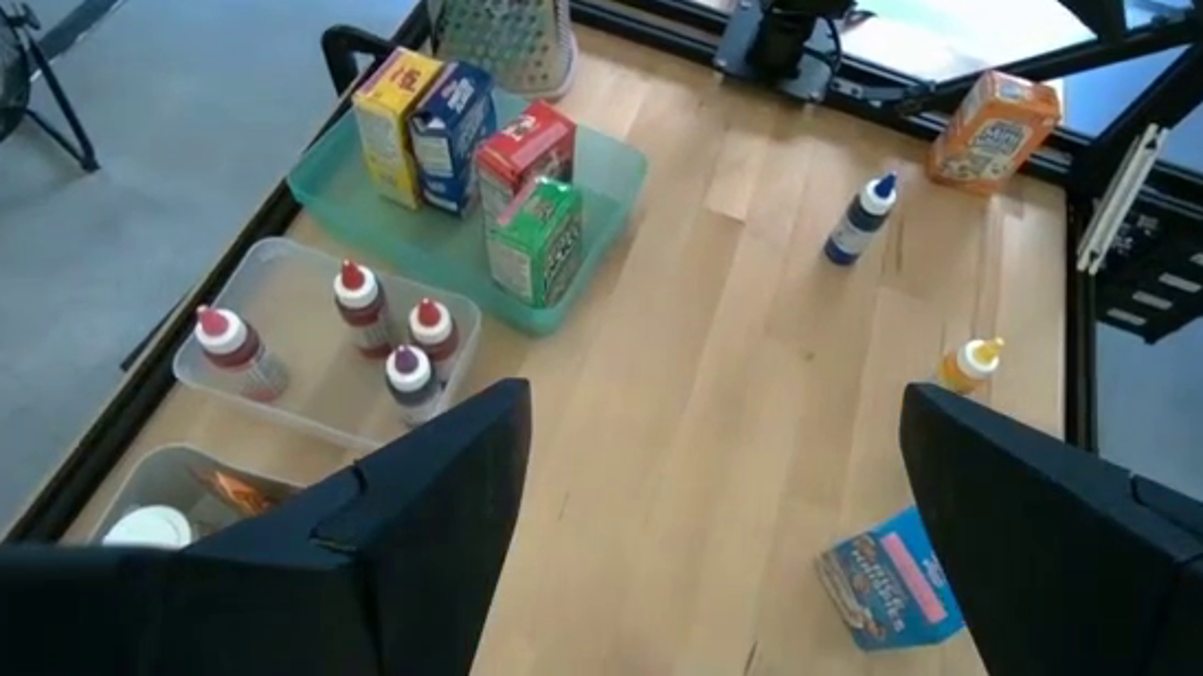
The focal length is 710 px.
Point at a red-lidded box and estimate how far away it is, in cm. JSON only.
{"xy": [525, 152], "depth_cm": 54.3}
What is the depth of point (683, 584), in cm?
52.5
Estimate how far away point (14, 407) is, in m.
1.29
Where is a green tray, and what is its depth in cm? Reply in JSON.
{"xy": [424, 240], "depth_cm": 63.5}
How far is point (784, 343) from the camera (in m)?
0.64
